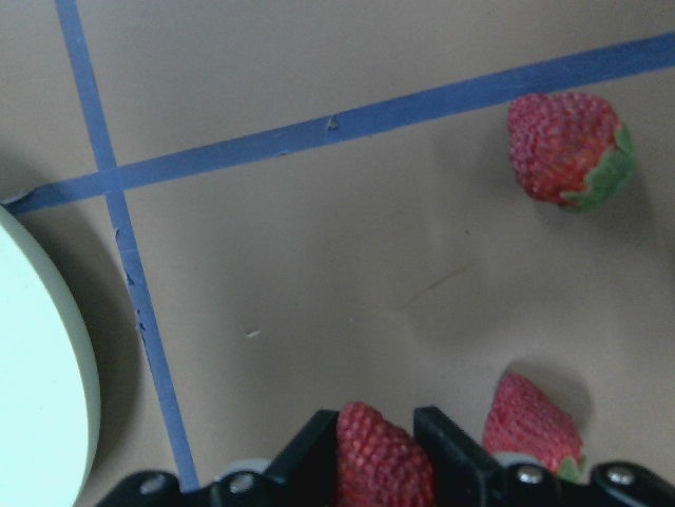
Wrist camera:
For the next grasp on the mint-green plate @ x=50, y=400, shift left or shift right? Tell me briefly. To bring the tool in line with the mint-green plate @ x=50, y=400, nudge it left.
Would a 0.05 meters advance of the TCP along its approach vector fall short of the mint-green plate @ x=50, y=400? yes
